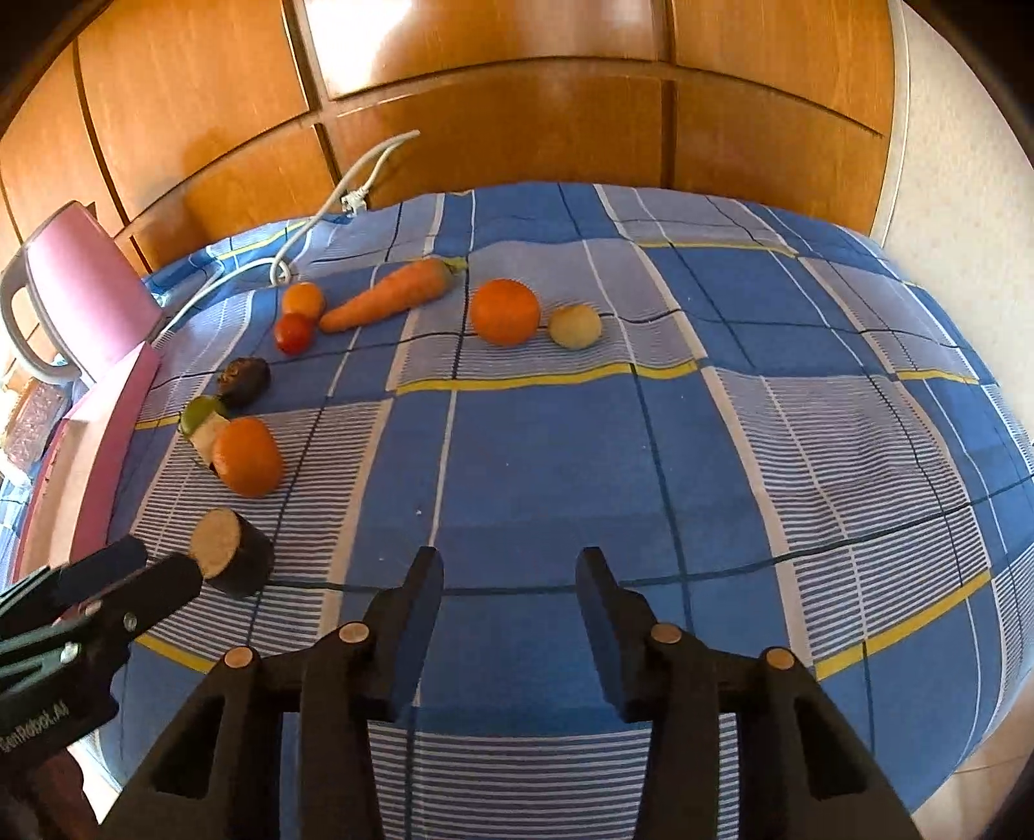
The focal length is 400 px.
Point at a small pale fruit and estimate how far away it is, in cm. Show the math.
Pixel: (576, 327)
Edge pixels: (570, 305), (579, 349)
Span in the image = sqrt((579 - 570)**2 + (349 - 305)**2) = 45 px
True span ~ 2.4 cm
Depth = focal length * true span / span in the image = 400 * 2.4 / 45 = 21.3 cm
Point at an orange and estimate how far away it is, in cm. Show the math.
Pixel: (504, 307)
Edge pixels: (469, 307), (539, 317)
Span in the image = sqrt((539 - 469)**2 + (317 - 307)**2) = 71 px
True span ~ 3.8 cm
Depth = focal length * true span / span in the image = 400 * 3.8 / 71 = 21.4 cm
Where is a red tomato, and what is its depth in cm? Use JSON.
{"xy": [292, 333], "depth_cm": 23.3}
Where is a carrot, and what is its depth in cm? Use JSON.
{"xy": [421, 281], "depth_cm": 24.1}
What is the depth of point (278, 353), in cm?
24.9
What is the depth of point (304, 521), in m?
0.16
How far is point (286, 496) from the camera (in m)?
0.17
